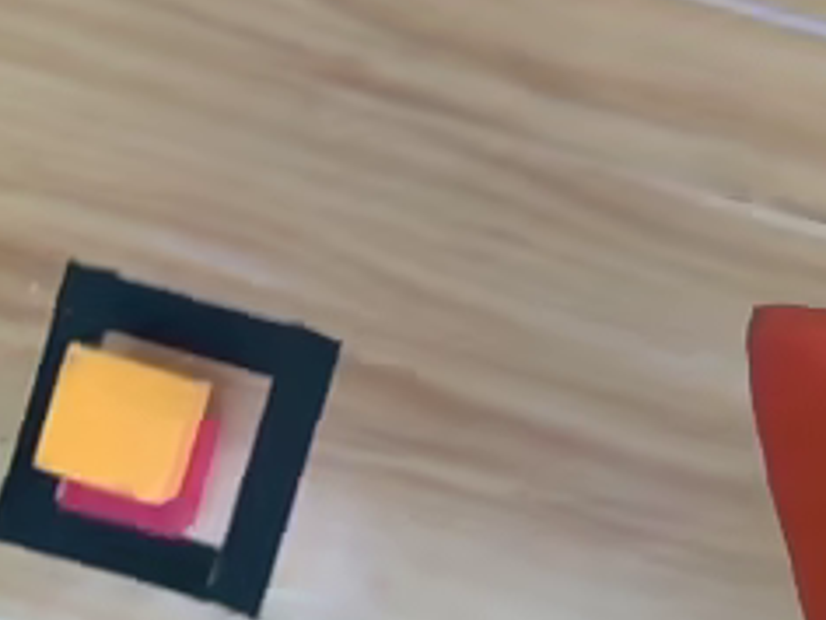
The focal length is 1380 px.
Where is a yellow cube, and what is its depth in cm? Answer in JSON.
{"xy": [120, 425], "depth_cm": 40.9}
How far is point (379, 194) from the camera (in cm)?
49.1
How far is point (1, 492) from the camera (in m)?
0.49
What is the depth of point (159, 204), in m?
0.50
